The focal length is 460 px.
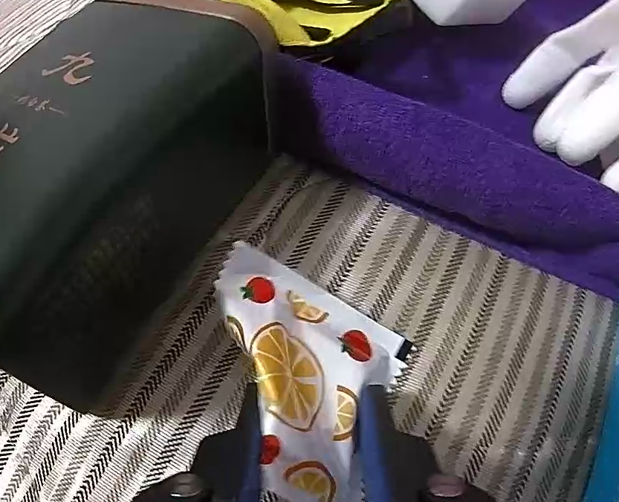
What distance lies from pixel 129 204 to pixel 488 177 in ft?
0.34

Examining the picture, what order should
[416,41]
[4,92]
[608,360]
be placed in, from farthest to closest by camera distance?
[416,41], [608,360], [4,92]

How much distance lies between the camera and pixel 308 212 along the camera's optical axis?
0.16 meters

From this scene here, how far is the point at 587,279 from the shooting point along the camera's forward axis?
14.2cm

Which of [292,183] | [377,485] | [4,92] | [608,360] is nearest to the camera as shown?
[377,485]

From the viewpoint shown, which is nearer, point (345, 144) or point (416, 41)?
point (345, 144)

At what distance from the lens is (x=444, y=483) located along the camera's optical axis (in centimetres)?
7.7

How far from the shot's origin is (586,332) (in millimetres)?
136

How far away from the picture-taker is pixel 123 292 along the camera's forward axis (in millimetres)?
114

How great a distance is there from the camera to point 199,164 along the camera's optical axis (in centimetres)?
12.3

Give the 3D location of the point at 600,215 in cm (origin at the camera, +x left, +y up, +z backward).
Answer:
(-9.0, 1.2, -12.2)

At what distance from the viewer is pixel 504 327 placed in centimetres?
13.7

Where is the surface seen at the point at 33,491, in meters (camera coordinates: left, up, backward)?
(0.086, -0.073, -0.109)

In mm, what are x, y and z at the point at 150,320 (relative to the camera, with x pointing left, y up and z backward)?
(50, -21, -137)

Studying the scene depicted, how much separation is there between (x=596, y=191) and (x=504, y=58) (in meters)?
0.12

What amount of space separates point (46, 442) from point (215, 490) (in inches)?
3.05

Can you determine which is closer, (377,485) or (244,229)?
(377,485)

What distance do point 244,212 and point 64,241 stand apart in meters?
0.08

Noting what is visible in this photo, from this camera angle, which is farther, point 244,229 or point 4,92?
point 244,229

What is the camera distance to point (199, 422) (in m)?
0.12

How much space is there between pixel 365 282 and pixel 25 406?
0.395 ft

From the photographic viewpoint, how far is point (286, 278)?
0.477 ft

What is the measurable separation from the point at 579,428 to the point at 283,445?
9.3 cm
